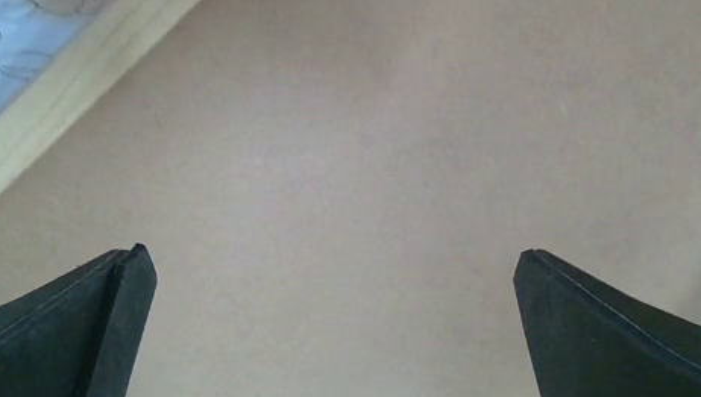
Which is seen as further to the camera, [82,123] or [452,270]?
[452,270]

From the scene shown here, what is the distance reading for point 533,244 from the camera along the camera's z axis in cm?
26.5

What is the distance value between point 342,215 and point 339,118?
0.037m

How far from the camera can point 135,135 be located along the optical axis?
19.9cm

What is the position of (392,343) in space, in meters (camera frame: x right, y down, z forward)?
(0.017, 0.059, 0.270)

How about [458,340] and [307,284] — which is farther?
[458,340]

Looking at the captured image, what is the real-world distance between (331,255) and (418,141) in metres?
0.052

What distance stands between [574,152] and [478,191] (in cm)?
4.0

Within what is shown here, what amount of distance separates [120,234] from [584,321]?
155mm

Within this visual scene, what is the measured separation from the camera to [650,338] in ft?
0.299

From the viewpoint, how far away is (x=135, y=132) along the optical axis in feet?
0.652

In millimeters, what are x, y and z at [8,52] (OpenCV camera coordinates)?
(-98, -42, 183)

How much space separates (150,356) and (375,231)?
0.095m

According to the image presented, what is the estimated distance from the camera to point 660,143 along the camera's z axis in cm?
25.4

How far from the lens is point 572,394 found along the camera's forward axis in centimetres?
11.6

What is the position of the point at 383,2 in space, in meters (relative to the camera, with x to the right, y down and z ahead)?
(0.010, -0.061, 0.201)

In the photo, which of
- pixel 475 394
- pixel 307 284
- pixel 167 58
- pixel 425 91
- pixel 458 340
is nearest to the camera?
pixel 167 58

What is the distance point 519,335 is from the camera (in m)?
0.290

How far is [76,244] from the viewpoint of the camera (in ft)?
0.695

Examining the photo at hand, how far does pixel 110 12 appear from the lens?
18.4 centimetres

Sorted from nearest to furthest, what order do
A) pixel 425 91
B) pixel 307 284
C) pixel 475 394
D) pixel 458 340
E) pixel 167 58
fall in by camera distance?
1. pixel 167 58
2. pixel 425 91
3. pixel 307 284
4. pixel 458 340
5. pixel 475 394

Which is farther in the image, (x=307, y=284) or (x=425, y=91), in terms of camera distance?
(x=307, y=284)

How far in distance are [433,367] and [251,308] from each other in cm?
9.1
